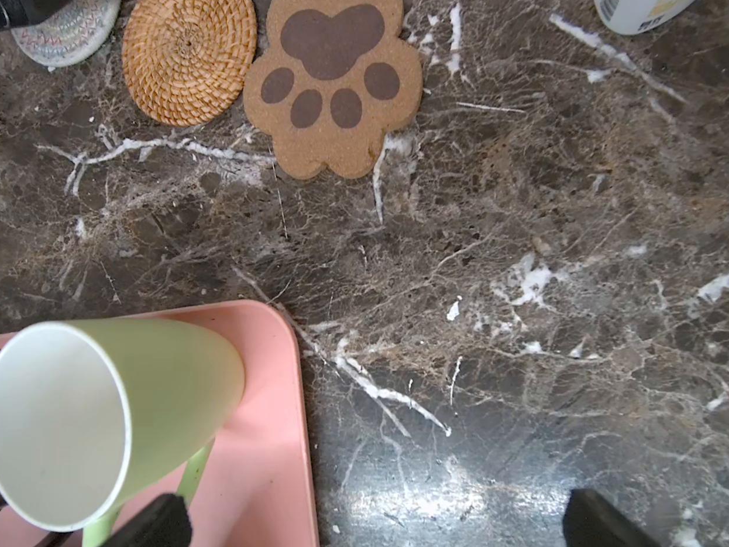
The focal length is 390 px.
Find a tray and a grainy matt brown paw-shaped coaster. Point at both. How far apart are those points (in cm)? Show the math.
Tray: at (254, 500), depth ≈ 25.7 cm
Grainy matt brown paw-shaped coaster: at (332, 85), depth ≈ 24.7 cm
Difference in the image plane ≈ 25.4 cm
Depth difference = 25.7 − 24.7 = 1.0 cm
Distance = √(difference in the image plane² + depth difference²) = √(25.4² + 1.0²) = 25.4 cm
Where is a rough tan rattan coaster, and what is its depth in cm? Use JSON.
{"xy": [192, 24], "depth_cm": 27.2}
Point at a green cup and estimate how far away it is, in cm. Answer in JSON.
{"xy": [98, 424], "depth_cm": 21.0}
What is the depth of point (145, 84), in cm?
27.9
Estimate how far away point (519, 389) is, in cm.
22.6
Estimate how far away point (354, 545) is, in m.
0.25
